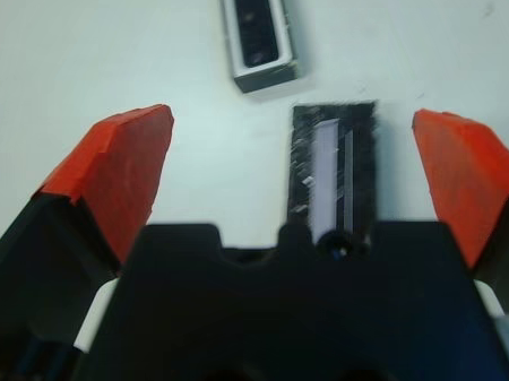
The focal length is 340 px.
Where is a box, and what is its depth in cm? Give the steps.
Pixel: (227, 22)
Endpoints: (225, 31), (286, 16)
Size in the image = sqrt((286 - 225)**2 + (31 - 16)**2) = 63 px
True size ~ 4.7 cm
Depth = focal length * true size / size in the image = 340 * 4.7 / 63 = 25.4 cm
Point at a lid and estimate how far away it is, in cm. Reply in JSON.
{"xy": [333, 162], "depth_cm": 19.9}
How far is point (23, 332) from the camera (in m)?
0.06
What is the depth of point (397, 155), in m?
0.22
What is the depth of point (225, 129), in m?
0.26
